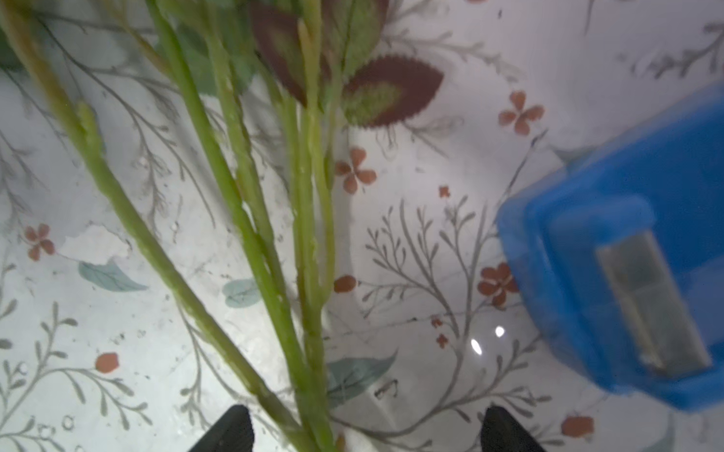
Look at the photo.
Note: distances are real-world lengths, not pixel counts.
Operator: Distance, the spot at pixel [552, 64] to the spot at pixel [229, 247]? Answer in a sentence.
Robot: The segment joining the spot at pixel [552, 64] and the spot at pixel [229, 247] has a length of 0.122 m.
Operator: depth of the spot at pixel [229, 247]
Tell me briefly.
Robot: The depth of the spot at pixel [229, 247] is 0.120 m.
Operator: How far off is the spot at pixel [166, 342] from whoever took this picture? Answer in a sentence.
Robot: The photo places the spot at pixel [166, 342] at a depth of 0.124 m.
